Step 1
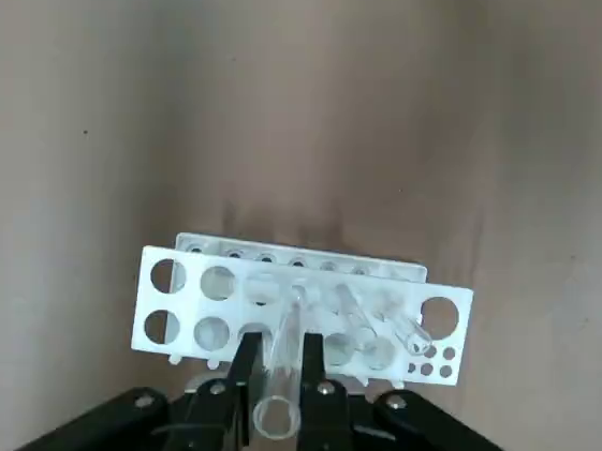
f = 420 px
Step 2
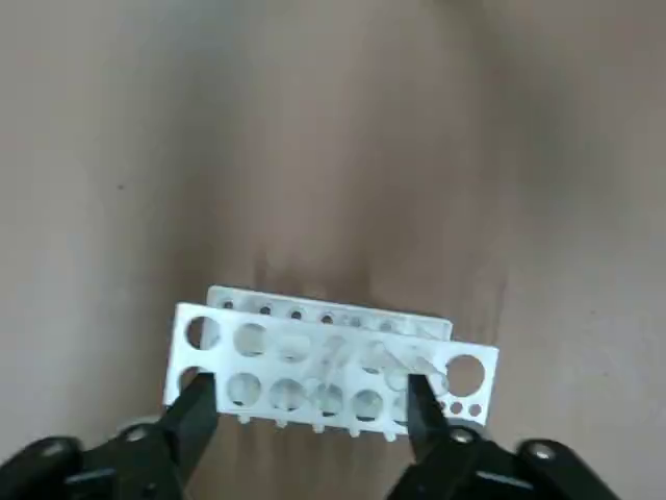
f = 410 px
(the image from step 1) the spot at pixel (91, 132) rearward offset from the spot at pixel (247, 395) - 23.0 centimeters
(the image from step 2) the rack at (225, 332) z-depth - 26.6 centimeters
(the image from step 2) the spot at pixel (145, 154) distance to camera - 34.9 centimeters
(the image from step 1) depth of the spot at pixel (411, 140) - 36.6 centimeters
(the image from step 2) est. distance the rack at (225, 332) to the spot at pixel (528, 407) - 30.4 centimeters
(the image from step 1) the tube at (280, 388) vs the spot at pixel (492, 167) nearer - The tube at (280, 388)
